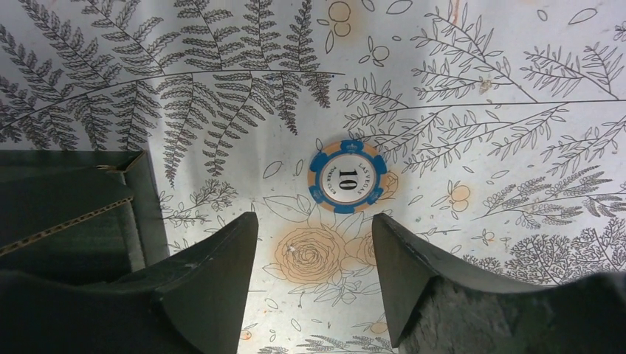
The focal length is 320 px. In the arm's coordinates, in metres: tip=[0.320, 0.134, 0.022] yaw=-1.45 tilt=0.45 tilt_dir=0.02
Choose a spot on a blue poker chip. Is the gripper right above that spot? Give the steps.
Blue poker chip: pixel (348, 167)
Spot straight below the gripper: (312, 201)
Gap right in the picture ≈ 0.018 m
Gap up in the picture ≈ 0.019 m
Picture right, in the arm's axes = (cos(yaw), sin(yaw)) = (cos(-1.45), sin(-1.45)) = (0.121, -0.993)
Picture up, in the arm's axes = (-sin(yaw), cos(yaw)) = (0.993, 0.121)
Move = gap right × picture right + gap up × picture up = 0.018 × (0.121, -0.993) + 0.019 × (0.993, 0.121) = (0.021, -0.016) m
Goal = tip + move = (0.320, 0.134) + (0.021, -0.016) = (0.341, 0.118) m
Distance to move = √(0.021² + (-0.016)²) = 0.026 m
Lined up (within 0.02 m)? 0.026 ≥ 0.02, so no
